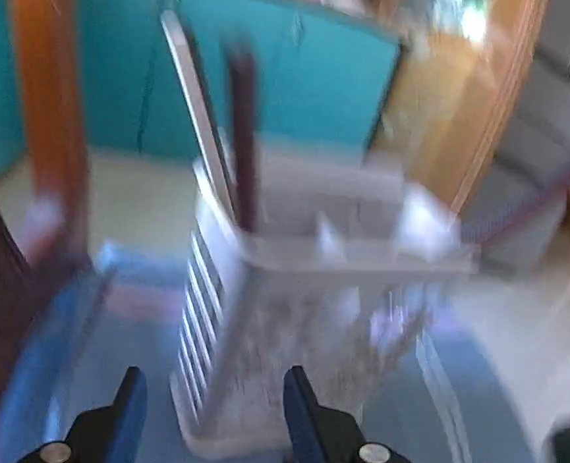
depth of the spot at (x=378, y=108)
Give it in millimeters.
The estimated depth of the spot at (x=378, y=108) from the camera is 1432 millimeters.
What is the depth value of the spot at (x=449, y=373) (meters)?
The distance between the lens and the spot at (x=449, y=373) is 0.33 meters.
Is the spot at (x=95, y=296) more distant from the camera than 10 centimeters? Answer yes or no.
yes
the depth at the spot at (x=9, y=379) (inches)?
Relative to the camera, the spot at (x=9, y=379) sits at a depth of 6 inches.
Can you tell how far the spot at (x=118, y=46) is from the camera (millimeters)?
From where the picture was taken, the spot at (x=118, y=46) is about 1185 millimeters away.
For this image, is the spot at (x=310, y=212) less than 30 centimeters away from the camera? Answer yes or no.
yes
